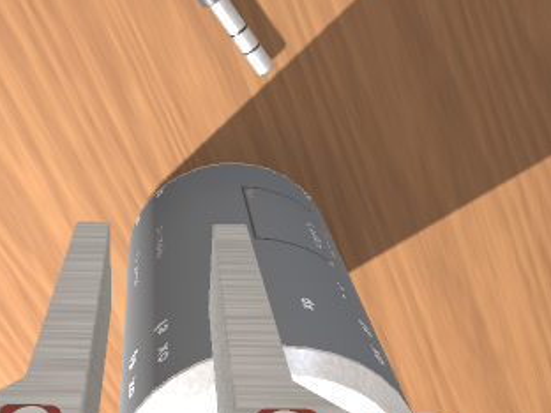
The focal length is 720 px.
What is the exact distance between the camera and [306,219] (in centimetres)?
23.2

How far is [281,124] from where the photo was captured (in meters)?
0.254

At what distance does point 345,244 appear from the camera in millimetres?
280

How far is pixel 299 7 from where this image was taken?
236mm

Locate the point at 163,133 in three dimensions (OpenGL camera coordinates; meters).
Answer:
(-0.039, 0.026, -0.248)

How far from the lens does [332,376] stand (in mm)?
165

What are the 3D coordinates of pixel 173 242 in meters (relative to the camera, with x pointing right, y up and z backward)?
(-0.030, -0.011, -0.214)

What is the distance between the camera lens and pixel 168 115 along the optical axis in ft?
0.805

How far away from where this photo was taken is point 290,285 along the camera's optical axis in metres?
0.188

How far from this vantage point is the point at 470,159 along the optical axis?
10.68 inches
